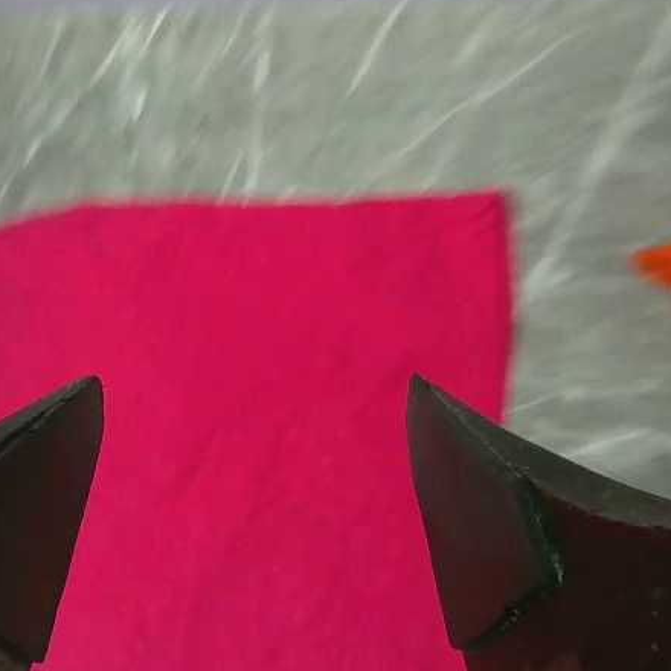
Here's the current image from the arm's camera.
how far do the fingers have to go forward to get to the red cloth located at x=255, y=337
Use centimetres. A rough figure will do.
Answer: approximately 15 centimetres
